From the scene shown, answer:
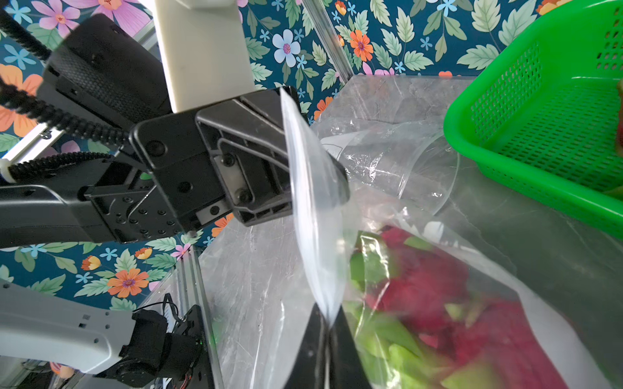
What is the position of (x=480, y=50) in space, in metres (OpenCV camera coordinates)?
(0.307, -0.251, 0.420)

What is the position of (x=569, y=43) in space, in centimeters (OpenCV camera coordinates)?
(34.8, -19.2, 30.4)

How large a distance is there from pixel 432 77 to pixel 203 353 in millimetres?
736

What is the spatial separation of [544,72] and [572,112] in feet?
0.235

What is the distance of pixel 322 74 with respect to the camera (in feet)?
2.357

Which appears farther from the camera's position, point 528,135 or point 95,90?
point 528,135

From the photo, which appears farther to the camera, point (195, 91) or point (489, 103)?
point (489, 103)

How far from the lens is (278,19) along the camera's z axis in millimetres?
592

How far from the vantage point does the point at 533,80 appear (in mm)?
331

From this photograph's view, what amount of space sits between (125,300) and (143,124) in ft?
2.711

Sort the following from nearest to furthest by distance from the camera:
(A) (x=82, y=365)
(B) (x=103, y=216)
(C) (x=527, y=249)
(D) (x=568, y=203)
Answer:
1. (B) (x=103, y=216)
2. (D) (x=568, y=203)
3. (C) (x=527, y=249)
4. (A) (x=82, y=365)

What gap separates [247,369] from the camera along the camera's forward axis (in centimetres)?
36.8

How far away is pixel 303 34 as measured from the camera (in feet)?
2.105

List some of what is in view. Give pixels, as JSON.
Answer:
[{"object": "crumpled empty clear bag", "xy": [397, 158]}]

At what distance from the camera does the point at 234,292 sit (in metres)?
0.480

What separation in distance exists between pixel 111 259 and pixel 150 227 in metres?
0.605

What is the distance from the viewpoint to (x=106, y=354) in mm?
313

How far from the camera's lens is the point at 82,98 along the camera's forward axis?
0.437 feet
